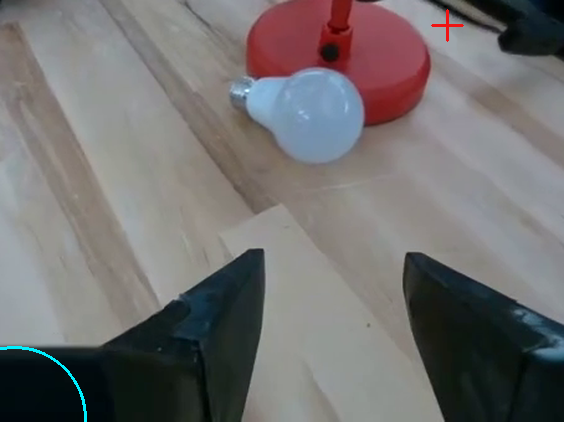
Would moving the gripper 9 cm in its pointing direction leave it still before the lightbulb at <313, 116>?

Yes.

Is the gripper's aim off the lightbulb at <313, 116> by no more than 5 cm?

Yes.

